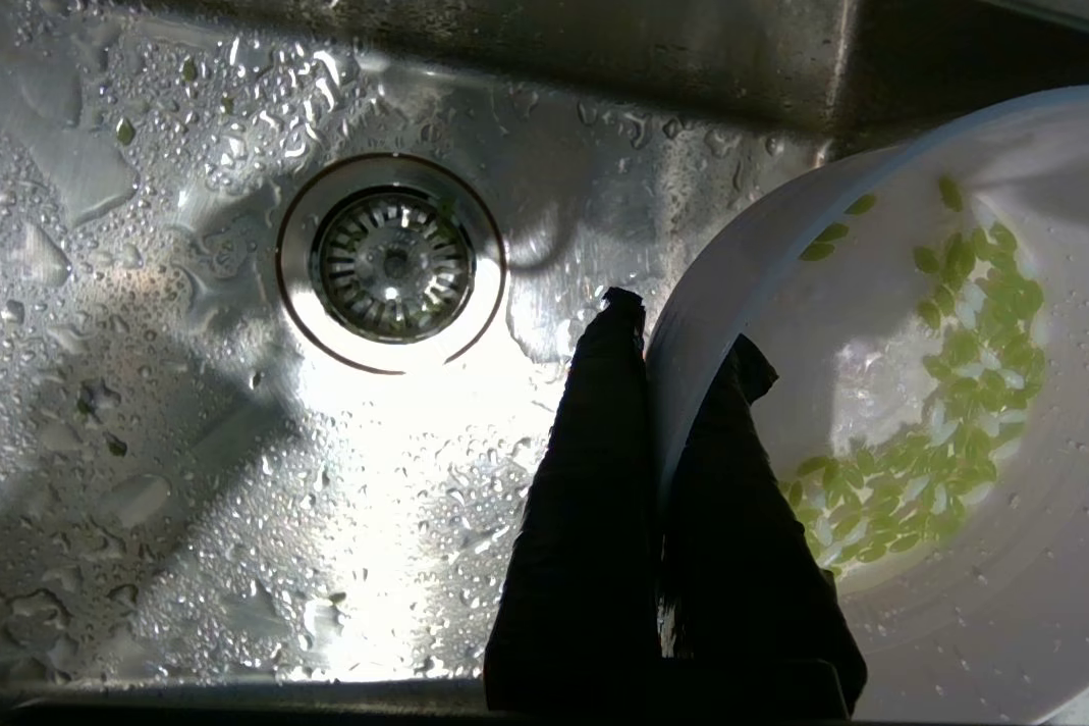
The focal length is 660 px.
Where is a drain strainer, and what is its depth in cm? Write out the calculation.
Location: (388, 246)
Opposite edges: (278, 264), (502, 264)
Size in the image = 502 - 278 = 224 px
Actual size ≈ 11.6 cm
Depth = focal length × actual size / size in the image = 660 × 11.6 / 224 = 34.2 cm
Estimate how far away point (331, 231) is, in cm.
34.2
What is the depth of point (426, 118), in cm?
33.2
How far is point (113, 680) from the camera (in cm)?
39.2
